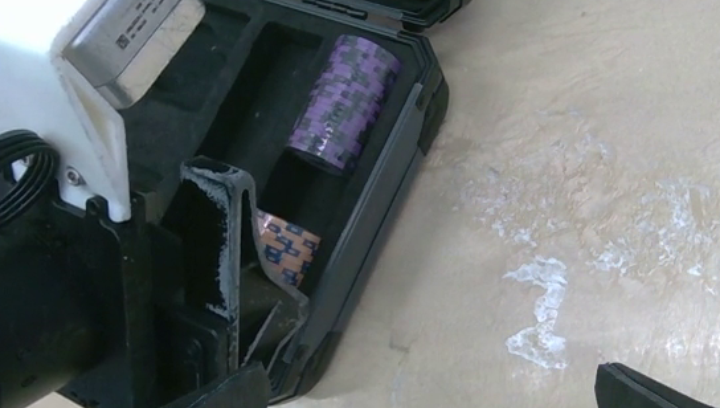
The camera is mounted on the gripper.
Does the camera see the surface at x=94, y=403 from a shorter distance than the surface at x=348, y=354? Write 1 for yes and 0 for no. 1
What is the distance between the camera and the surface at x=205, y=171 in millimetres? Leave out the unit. 180
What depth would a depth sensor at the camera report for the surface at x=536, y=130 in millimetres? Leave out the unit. 325
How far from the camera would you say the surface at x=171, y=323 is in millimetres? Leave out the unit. 193
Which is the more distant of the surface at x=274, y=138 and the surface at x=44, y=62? surface at x=274, y=138
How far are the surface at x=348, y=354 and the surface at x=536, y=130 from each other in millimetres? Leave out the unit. 168
